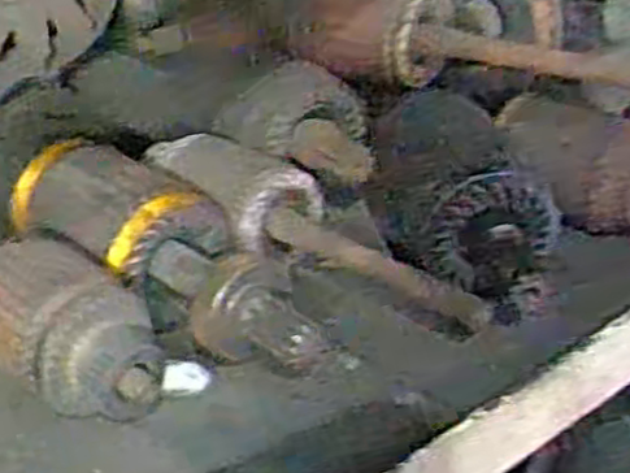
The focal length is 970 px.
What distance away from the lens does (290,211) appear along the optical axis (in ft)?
1.402

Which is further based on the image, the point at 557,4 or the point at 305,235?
the point at 557,4

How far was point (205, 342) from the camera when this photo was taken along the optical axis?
1.184 feet

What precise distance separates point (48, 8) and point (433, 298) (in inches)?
13.21

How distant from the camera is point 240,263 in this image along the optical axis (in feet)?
1.187

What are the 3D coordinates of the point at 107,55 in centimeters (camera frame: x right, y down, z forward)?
(-14.6, -12.7, 66.8)

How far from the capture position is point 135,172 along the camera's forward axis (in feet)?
1.337

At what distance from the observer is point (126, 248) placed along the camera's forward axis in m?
0.374

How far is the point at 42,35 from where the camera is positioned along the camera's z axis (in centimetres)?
58.9

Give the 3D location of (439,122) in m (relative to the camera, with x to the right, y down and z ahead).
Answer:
(0.059, -0.055, 0.484)

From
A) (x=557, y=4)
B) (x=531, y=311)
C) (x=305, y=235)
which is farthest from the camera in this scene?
(x=557, y=4)

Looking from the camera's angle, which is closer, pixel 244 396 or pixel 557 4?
pixel 244 396

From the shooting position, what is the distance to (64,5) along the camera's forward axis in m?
0.593

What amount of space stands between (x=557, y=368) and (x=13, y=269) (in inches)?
8.10

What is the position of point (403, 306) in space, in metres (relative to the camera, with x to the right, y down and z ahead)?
(0.035, 0.028, 0.401)

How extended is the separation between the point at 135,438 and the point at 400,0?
0.243 metres

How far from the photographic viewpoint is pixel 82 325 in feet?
1.090

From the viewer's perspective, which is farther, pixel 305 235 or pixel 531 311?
pixel 305 235

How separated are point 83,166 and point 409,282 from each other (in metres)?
0.144

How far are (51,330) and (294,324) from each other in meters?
0.087

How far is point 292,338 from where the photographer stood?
1.126 ft

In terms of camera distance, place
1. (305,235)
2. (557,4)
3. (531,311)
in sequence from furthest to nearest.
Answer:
(557,4), (305,235), (531,311)

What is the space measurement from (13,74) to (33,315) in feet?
0.982
